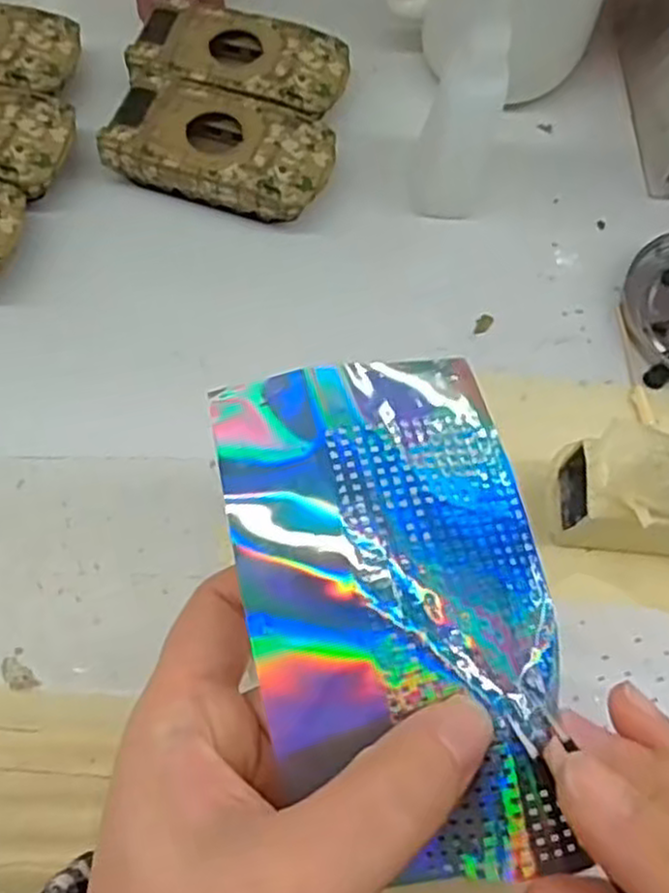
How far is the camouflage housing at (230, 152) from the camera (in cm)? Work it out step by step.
Edge pixels: (112, 118), (328, 181)
Physical span ≈ 10.0 cm
Apparent span = √((328 − 112)² + (181 − 118)²) = 225 px
Focal length ≈ 770 px
Distance = focal length × physical span ÷ apparent span = 770 × 10.0 ÷ 225 = 34.2 cm
